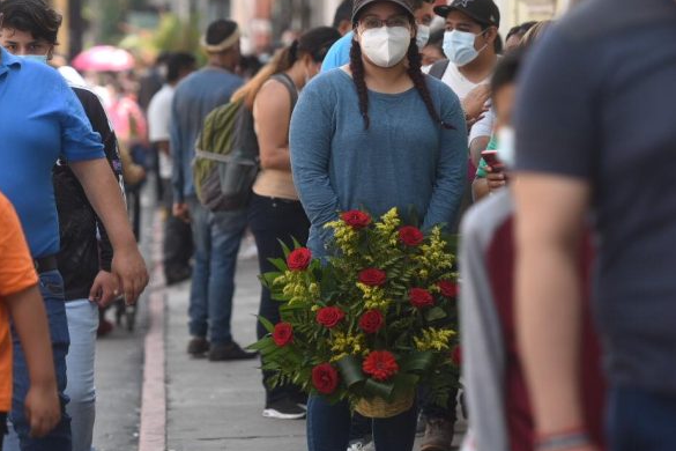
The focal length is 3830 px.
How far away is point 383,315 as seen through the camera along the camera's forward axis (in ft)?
49.0

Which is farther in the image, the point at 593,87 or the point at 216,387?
the point at 216,387

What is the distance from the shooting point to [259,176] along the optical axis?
20.8m

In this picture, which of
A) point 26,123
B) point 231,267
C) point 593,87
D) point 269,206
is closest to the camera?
point 593,87

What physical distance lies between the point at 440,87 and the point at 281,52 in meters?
4.79

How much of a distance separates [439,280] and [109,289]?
1.32m

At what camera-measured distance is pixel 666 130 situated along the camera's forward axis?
22.1ft

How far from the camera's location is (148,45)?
79371 mm

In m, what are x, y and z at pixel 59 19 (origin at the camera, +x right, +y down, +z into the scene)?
(-1.17, -0.86, 16.05)

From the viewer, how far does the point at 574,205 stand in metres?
6.91

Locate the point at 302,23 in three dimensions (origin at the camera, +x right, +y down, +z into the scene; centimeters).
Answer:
(-58, -329, 6239)

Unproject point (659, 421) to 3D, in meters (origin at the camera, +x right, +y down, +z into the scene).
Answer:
(0.57, 0.35, 6.80)

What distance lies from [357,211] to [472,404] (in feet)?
23.3

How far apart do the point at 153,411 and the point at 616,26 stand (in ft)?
48.8

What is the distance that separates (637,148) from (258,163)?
15.2m

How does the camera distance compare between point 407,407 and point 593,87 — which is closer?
point 593,87

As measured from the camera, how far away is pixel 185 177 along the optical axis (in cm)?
2702

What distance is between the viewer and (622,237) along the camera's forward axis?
6.93m

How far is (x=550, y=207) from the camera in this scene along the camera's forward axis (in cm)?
689

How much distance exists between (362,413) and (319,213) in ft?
2.82

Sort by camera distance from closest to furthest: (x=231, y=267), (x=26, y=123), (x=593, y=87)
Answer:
1. (x=593, y=87)
2. (x=26, y=123)
3. (x=231, y=267)

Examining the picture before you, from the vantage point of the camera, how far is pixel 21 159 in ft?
43.0

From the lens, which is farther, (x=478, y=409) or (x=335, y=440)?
(x=335, y=440)
